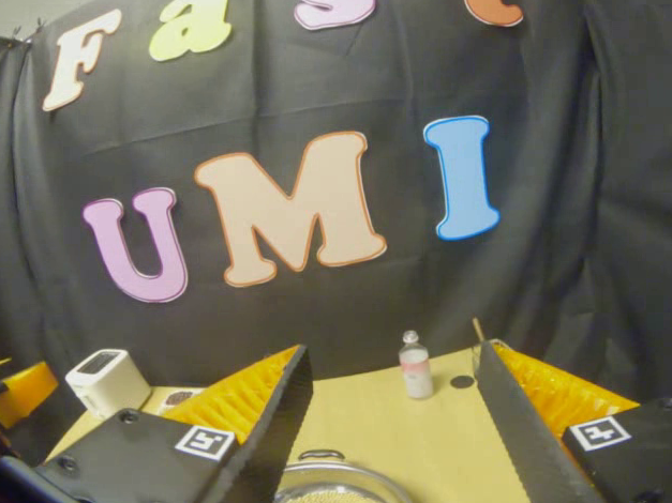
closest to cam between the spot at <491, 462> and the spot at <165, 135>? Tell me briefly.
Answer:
Looks like the spot at <491, 462>.
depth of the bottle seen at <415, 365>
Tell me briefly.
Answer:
Around 648 millimetres.
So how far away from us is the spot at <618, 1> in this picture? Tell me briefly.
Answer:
Close to 405 millimetres.
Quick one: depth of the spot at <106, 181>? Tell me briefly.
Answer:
667 millimetres from the camera.
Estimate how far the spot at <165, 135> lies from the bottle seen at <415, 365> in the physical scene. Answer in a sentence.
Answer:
I'd say 755 millimetres.
